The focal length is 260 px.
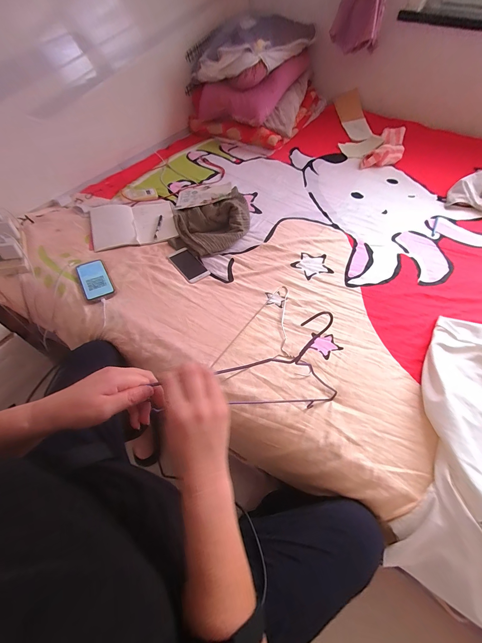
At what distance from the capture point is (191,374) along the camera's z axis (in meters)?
0.308

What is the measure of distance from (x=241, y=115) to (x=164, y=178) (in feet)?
1.488

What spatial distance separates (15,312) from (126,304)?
1.296 feet

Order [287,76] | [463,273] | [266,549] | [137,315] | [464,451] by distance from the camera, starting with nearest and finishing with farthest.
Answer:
[266,549], [464,451], [137,315], [463,273], [287,76]

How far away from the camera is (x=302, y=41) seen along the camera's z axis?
119.4 centimetres

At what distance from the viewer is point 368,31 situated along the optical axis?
1059mm

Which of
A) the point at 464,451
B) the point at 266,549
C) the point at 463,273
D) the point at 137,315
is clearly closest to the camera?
the point at 266,549

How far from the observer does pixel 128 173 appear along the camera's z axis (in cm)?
107.6

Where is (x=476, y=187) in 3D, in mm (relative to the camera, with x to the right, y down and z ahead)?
(936, -531, 1031)

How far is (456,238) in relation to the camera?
2.985 ft

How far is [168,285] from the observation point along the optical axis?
750 mm

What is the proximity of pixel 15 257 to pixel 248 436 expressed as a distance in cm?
80.8

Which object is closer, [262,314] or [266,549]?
[266,549]

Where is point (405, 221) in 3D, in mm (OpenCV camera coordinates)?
(605, -365, 954)

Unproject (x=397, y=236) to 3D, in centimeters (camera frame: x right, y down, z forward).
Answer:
(54.8, -30.0, 91.2)

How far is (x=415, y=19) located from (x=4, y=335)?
1.955 m

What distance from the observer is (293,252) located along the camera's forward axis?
851mm

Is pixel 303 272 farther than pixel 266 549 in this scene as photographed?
Yes

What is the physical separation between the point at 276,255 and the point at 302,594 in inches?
30.38

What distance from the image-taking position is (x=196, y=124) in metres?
1.219

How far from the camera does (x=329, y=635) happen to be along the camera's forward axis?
82.7 centimetres

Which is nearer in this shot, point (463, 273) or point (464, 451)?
point (464, 451)

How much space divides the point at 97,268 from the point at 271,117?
1005mm
